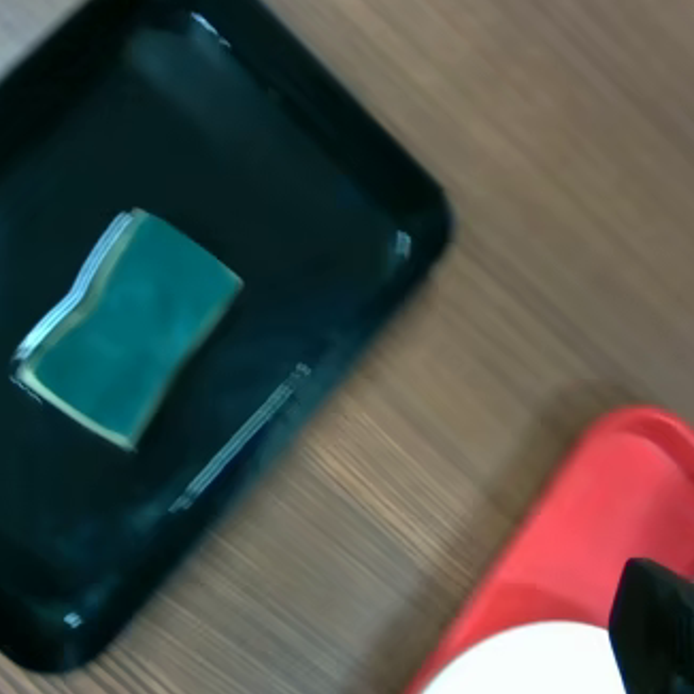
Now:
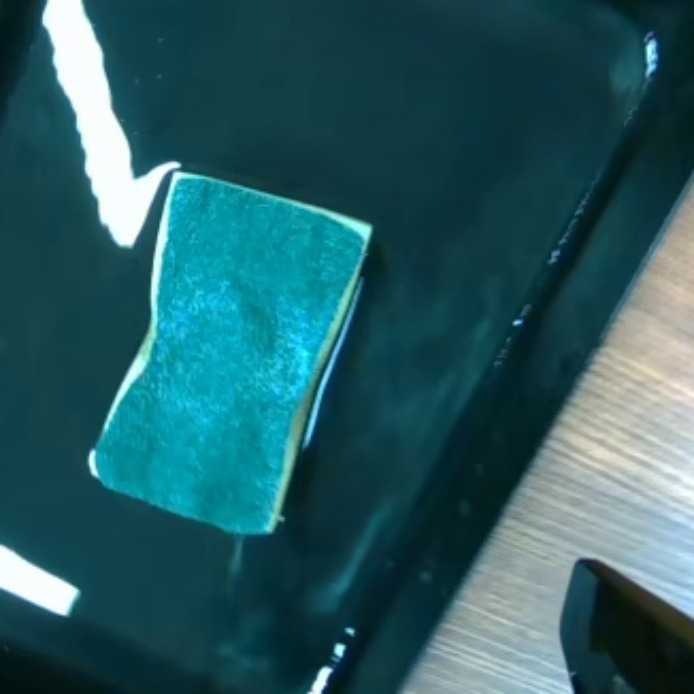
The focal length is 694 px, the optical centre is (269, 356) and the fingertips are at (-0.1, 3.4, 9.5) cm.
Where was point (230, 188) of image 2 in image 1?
[173, 229]
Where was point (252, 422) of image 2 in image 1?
[140, 368]
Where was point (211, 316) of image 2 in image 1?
[136, 297]
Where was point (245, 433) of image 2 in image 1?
[134, 373]
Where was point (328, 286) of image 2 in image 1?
[209, 304]
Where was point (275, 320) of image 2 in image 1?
[174, 312]
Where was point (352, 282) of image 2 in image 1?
[222, 307]
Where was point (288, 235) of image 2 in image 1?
[197, 266]
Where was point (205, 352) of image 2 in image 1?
[125, 318]
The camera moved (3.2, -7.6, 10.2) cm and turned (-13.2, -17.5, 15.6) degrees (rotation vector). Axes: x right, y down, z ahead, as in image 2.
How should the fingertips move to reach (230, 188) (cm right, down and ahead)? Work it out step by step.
Same point in image 1: (173, 229)
Lens distortion: small
Corrected for the turn = (173, 229) rotated by (13.2, 17.5, -15.6) degrees = (330, 59)
Disparity in y = 59 - 188 = -129 px
Pixels from centre = 59 - 356 = -297 px
Depth = (focal length * move down - pixels from centre * move ahead) / disparity = (694 * (-7.6) - (-297) * 10.2) / (-129) = (-5274.4 - (-3029.4)) / (-129) = -2245 / (-129) = 17.4 cm
Right of the camera = (x - centre x) * depth / focal length = (230 - 269) * 17.4 / 694 = -1.0 cm
Down from the camera = (y - centre y) * depth / focal length = (188 - 356) * 17.4 / 694 = -4.2 cm
Offset = (right, down, depth) - fingertips = (-1.0, -4.2, 17.4) - (-0.1, 3.4, 9.5) = (-0.9, -7.6, 7.9) cm
Between the fingers? no
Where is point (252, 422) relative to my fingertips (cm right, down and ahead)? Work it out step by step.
Same point in image 1: (140, 368)
Lens distortion: small
Corrected for the turn = (140, 368) rotated by (13.2, 17.5, -15.6) degrees = (338, 213)
Disparity in y = 213 - 422 = -209 px
Pixels from centre = 213 - 356 = -143 px
Depth = (focal length * move down - pixels from centre * move ahead) / disparity = (694 * (-7.6) - (-143) * 10.2) / (-209) = (-5274.4 - (-1458.6)) / (-209) = -3815.8 / (-209) = 18.3 cm
Right of the camera = (x - centre x) * depth / focal length = (252 - 269) * 18.3 / 694 = -0.4 cm
Down from the camera = (y - centre y) * depth / focal length = (422 - 356) * 18.3 / 694 = 1.7 cm
Offset = (right, down, depth) - fingertips = (-0.4, 1.7, 18.3) - (-0.1, 3.4, 9.5) = (-0.3, -1.7, 8.8) cm
Between the fingers? no
